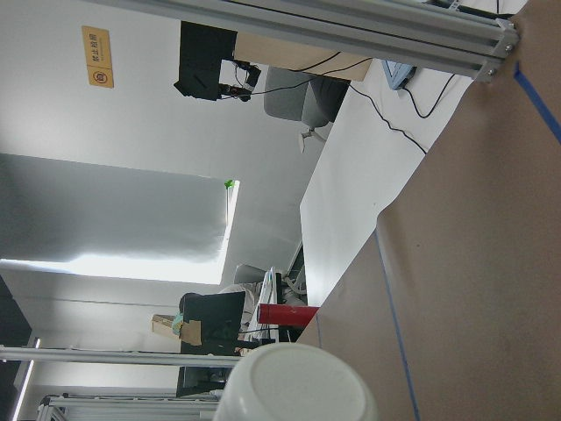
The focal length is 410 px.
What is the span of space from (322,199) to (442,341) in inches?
38.25

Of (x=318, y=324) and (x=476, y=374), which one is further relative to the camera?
(x=318, y=324)

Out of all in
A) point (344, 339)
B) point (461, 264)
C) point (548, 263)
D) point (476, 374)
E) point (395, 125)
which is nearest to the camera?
point (548, 263)

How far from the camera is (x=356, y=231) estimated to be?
1159mm

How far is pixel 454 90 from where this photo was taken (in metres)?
0.766

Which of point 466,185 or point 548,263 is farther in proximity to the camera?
point 466,185

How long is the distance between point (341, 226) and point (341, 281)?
0.354 metres

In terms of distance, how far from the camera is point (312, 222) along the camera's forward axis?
5.243 ft

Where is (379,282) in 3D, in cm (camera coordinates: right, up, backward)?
(18.4, -13.8, -75.8)

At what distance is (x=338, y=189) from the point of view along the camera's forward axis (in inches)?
52.89

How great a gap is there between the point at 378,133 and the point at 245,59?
43.4 centimetres

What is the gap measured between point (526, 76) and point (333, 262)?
929 mm

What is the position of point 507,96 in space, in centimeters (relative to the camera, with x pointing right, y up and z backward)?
(26.7, 13.3, -47.8)

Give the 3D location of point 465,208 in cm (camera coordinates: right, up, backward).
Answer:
(24.3, 0.1, -53.7)

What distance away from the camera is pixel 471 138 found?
538 millimetres

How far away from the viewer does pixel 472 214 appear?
524 millimetres

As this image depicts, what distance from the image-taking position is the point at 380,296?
749 mm

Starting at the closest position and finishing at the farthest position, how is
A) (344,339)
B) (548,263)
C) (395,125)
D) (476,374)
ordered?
(548,263) → (476,374) → (344,339) → (395,125)

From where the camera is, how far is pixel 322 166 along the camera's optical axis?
1545 mm

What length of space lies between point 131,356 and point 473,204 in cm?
116.5

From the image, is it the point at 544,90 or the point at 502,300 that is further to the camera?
the point at 502,300

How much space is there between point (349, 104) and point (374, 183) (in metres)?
0.368

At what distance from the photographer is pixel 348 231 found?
121.8 centimetres
